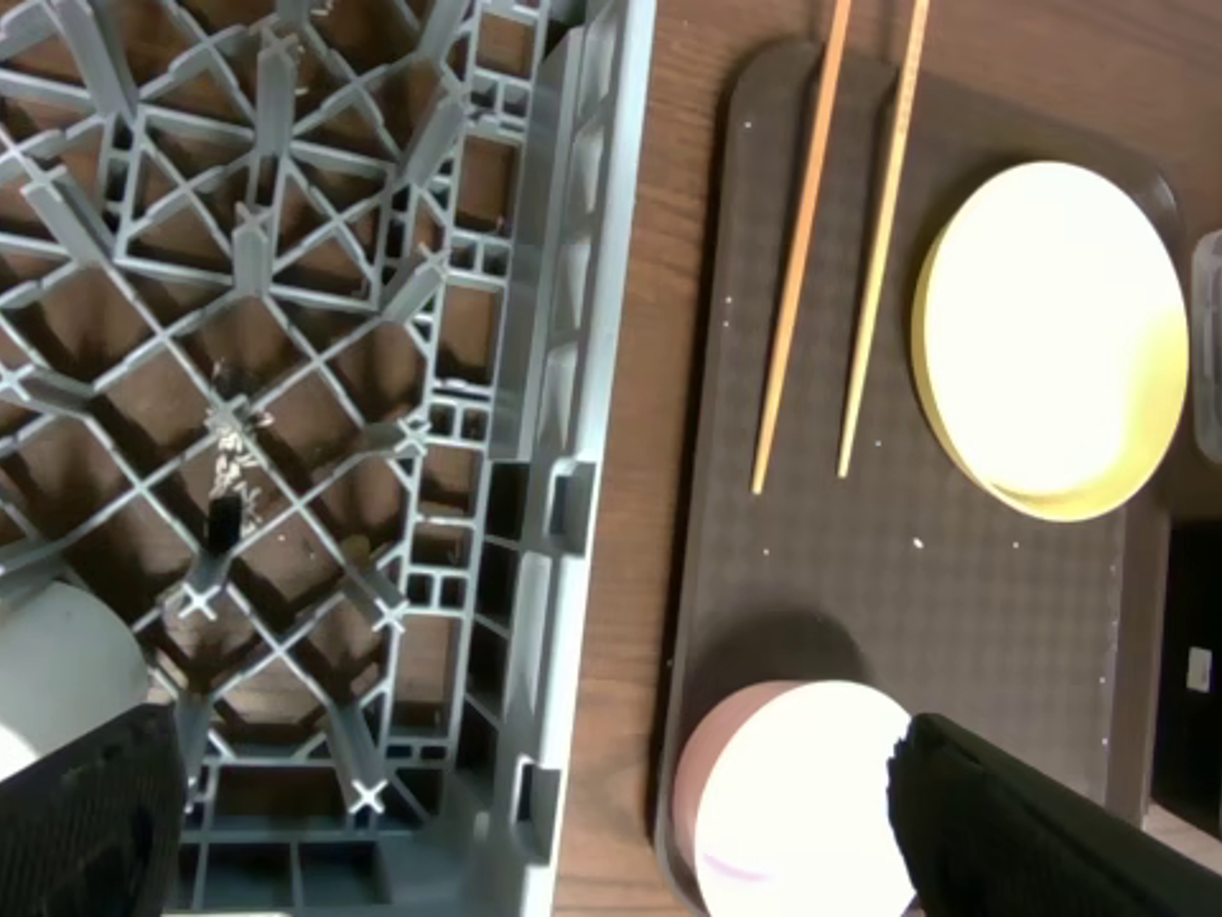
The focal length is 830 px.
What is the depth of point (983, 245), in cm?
42.7
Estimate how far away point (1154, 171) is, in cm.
46.5
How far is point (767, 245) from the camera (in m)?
0.390
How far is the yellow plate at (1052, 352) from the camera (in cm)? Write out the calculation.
Physical size: about 18.3 cm
Opposite edges: (1050, 164), (1050, 518)
Size in the image = 518 - 164 = 354 px
Depth = focal length * physical size / size in the image = 830 * 18.3 / 354 = 42.9 cm
